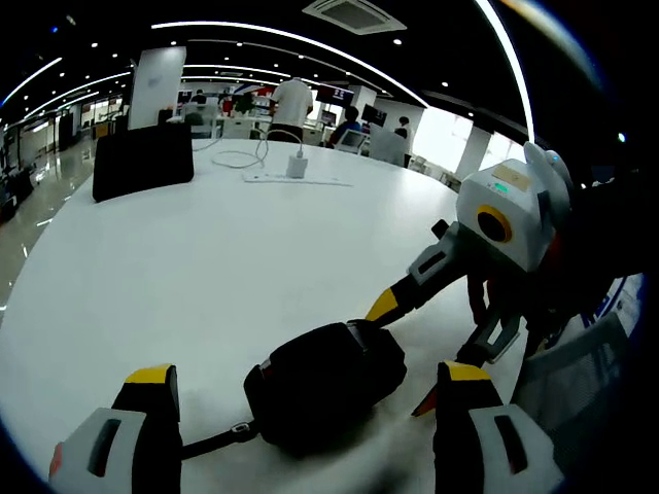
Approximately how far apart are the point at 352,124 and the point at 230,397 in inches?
132.46

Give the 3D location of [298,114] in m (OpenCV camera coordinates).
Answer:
(-0.263, -2.059, 2.591)

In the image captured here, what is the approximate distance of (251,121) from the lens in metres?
2.667

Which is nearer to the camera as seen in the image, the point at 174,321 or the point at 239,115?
the point at 174,321

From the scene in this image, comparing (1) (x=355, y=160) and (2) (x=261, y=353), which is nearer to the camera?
(2) (x=261, y=353)

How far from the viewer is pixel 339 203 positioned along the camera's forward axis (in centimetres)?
44.8

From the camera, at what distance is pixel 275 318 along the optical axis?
18.8cm

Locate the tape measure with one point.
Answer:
(324,386)

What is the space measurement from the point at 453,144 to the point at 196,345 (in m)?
5.722

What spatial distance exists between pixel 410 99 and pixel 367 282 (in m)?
6.407

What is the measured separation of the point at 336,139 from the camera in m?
2.910

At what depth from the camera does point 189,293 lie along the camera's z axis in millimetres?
181

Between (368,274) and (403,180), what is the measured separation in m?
0.852

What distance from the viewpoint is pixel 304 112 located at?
262.9 centimetres

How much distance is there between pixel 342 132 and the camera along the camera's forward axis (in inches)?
110.99

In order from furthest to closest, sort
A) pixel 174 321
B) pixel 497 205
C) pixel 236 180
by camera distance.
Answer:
pixel 236 180 > pixel 174 321 > pixel 497 205

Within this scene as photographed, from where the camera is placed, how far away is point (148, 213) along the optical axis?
10.16 inches

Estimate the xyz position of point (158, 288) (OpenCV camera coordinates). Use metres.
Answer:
(-0.154, 0.027, 0.172)
